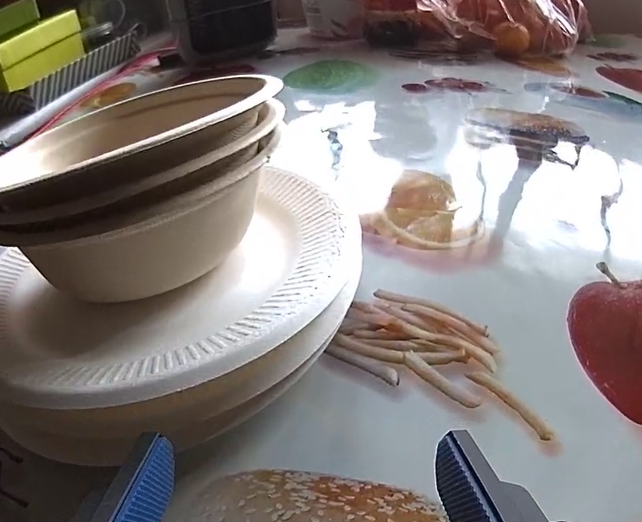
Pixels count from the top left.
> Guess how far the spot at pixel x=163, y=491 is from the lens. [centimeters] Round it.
10
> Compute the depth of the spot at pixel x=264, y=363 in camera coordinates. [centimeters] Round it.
14
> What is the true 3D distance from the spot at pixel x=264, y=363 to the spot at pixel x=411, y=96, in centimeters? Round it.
29
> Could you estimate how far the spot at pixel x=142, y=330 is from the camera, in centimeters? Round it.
16
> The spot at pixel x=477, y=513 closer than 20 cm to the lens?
Yes.
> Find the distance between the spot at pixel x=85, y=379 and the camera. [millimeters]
126
